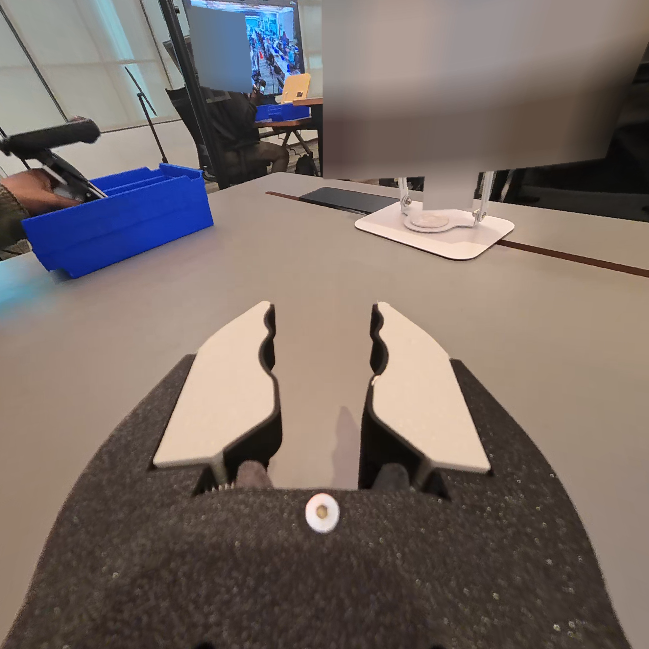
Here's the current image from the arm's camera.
Who's closer to the camera, point x=128, y=11 or point x=393, y=408?
[A] point x=128, y=11 [B] point x=393, y=408
B
Work out which of point x=3, y=546 and point x=208, y=285 is closer to the camera.
[A] point x=208, y=285 [B] point x=3, y=546
B
What depth does the camera see point x=146, y=379 at?
[A] 15 cm [B] 27 cm
B
Based on this photo, what's the distance between point x=208, y=285 and point x=393, y=408?
[A] 38 cm [B] 19 cm [C] 76 cm
A
Next, the distance between point x=326, y=425 and point x=128, y=11.
[A] 588 cm [B] 295 cm
A
How far back from the lens is point x=326, y=425?
[A] 43 cm [B] 22 cm [C] 86 cm
B
how far apart point x=146, y=379 and point x=250, y=453
[A] 14 cm [B] 26 cm
B
Estimate how far from the lens point x=250, y=453 is.
[A] 14 cm [B] 7 cm
B
